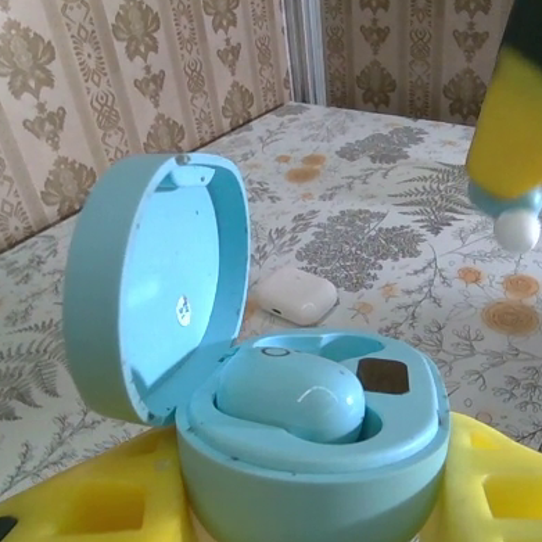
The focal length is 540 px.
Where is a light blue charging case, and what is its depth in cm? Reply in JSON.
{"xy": [157, 266], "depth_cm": 8.9}
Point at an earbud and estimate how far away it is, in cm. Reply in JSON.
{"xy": [301, 392], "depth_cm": 7.0}
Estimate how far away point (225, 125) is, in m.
0.762
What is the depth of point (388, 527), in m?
0.065
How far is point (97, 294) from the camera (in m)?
0.062
